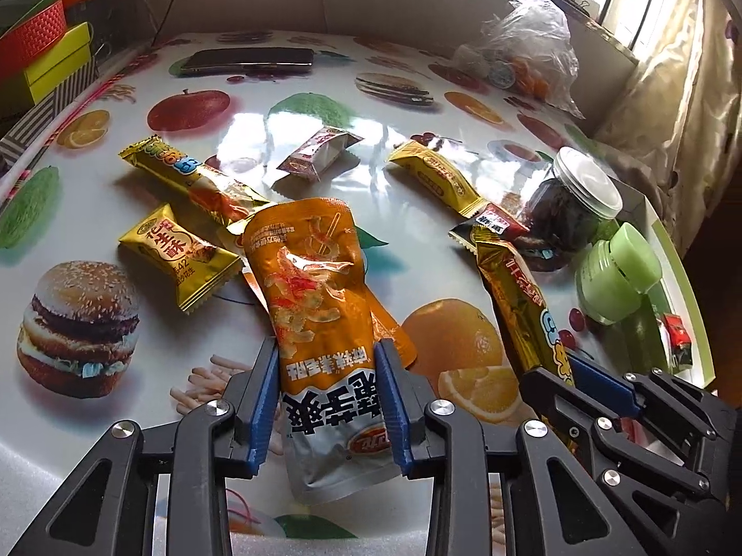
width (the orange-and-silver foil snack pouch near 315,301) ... 0.03 m.
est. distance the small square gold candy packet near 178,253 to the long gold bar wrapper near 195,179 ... 0.05 m.
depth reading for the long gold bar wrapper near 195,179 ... 0.17 m.
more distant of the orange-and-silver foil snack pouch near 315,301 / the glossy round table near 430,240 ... The glossy round table.
